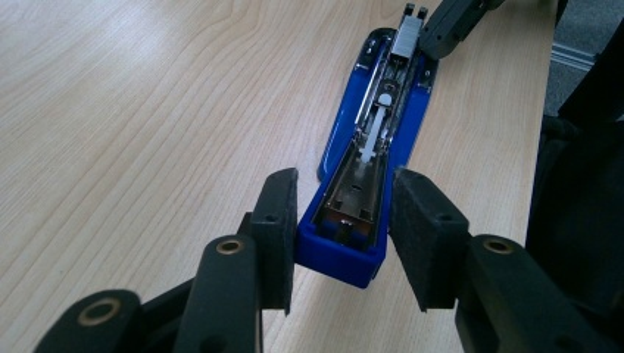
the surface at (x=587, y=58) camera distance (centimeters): 118.4
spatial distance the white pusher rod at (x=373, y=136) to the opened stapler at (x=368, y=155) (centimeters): 2.1
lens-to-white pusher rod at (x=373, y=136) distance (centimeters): 17.4
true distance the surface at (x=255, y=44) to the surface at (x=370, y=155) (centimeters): 14.6
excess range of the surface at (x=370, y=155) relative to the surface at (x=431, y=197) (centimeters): 7.9
